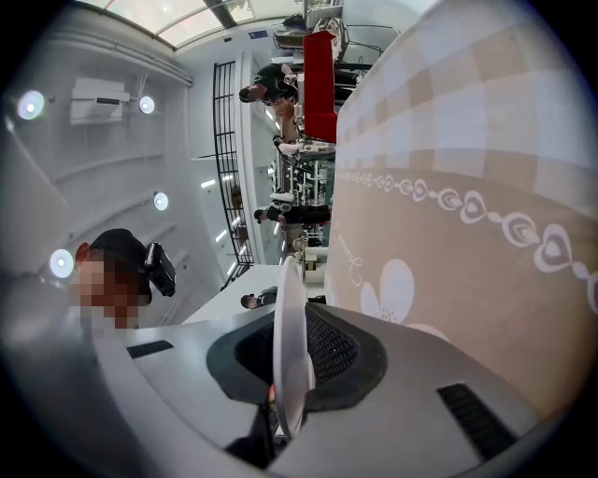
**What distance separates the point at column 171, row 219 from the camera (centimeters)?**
It's about 478.7 centimeters away.

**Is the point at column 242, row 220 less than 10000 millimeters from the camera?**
yes

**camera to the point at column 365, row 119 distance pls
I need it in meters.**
It's roughly 0.172 meters from the lens.

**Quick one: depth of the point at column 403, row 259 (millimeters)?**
Roughly 123 millimeters.

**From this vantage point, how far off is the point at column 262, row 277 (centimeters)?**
The point at column 262, row 277 sits about 329.6 centimeters away.

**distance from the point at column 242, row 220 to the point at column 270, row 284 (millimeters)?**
Looks like 3641 millimeters.

